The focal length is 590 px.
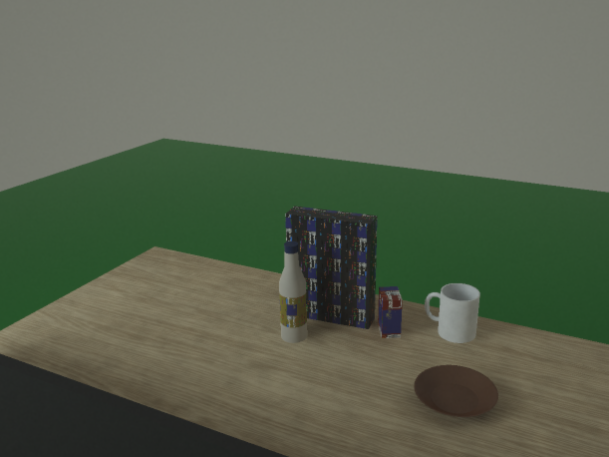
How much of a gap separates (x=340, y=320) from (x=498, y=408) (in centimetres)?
42.5

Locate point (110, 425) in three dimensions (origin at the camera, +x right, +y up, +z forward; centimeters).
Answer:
(-26.0, -26.5, 80.6)

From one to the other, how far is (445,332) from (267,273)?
551mm

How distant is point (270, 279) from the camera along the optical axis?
1.630 metres

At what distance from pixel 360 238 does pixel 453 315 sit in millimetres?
267

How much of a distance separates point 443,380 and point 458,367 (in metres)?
0.044

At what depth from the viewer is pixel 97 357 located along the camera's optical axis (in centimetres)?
130.9

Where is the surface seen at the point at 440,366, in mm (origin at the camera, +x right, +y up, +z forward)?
(277, -282, 1197)

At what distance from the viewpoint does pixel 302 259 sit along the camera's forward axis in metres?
1.378

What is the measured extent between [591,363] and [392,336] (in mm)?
425

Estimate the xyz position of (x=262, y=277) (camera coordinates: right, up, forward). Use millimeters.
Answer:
(-115, -137, 1642)

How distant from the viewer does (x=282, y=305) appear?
1.314 metres

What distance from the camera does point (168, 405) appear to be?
45.31 inches

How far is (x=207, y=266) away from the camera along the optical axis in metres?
1.716

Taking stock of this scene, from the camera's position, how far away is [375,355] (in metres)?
1.282

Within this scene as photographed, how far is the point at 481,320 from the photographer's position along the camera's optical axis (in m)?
1.401

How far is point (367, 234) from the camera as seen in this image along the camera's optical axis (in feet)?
4.237

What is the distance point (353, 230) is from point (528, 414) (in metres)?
0.509
